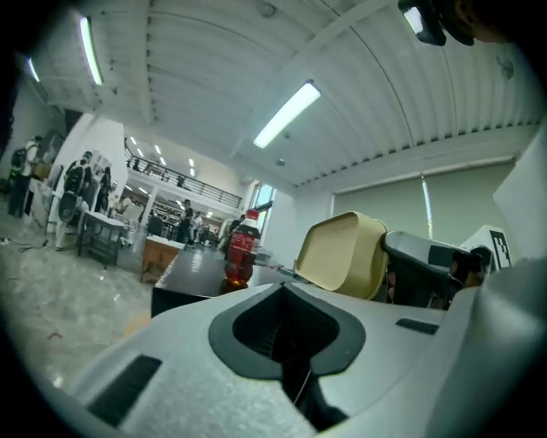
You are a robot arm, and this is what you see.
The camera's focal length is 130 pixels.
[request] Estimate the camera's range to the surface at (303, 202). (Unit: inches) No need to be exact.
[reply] 128 inches
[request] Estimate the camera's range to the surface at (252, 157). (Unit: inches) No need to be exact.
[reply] 106 inches
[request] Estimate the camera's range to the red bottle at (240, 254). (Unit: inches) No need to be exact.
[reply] 10 inches
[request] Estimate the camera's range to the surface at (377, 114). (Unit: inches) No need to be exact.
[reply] 44 inches
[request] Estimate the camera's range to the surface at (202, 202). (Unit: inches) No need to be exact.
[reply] 188 inches
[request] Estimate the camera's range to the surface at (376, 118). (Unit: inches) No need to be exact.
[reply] 46 inches
